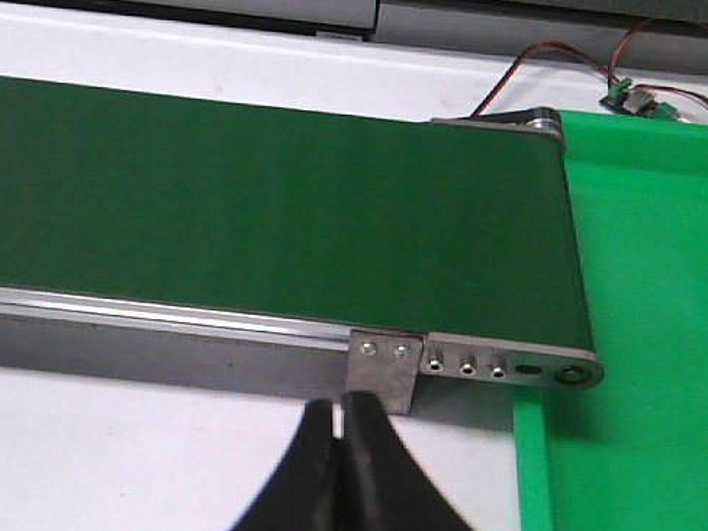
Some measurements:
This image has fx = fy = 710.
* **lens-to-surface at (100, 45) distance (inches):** 21.5
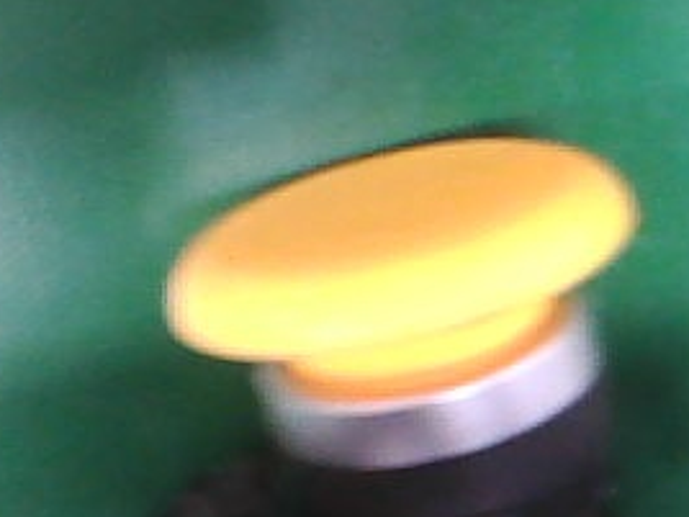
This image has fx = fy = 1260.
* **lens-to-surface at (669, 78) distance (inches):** 5.2
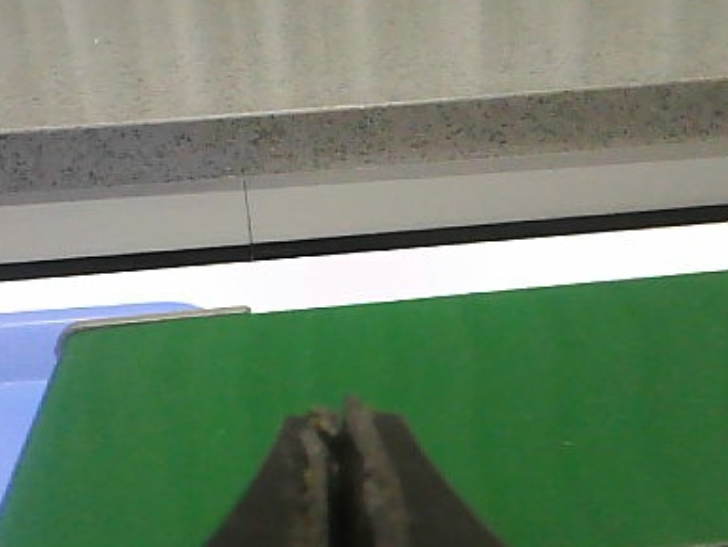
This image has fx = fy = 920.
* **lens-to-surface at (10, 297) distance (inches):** 21.6
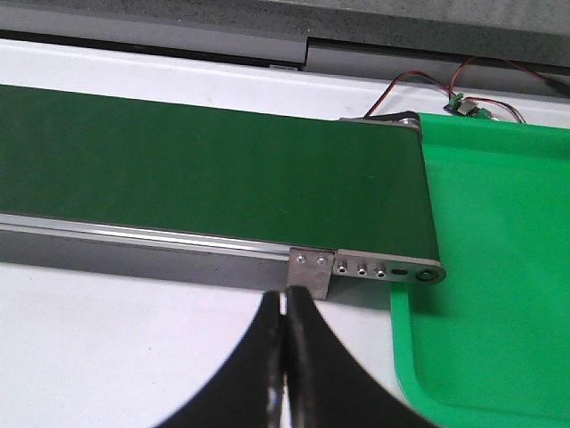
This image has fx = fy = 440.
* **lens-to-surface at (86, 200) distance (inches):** 13.1
